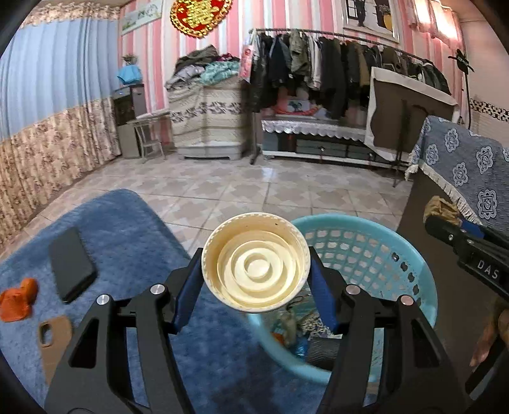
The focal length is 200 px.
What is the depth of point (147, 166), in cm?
200.4
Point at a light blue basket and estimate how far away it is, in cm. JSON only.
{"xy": [414, 264], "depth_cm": 20.4}
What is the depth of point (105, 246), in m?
0.23
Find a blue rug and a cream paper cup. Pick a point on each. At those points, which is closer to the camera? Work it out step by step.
Blue rug: pixel (134, 229), depth ≈ 27.4 cm
Cream paper cup: pixel (254, 261), depth ≈ 10.7 cm
Comparison: 10.7 < 27.4
Answer: cream paper cup
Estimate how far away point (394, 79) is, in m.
1.08
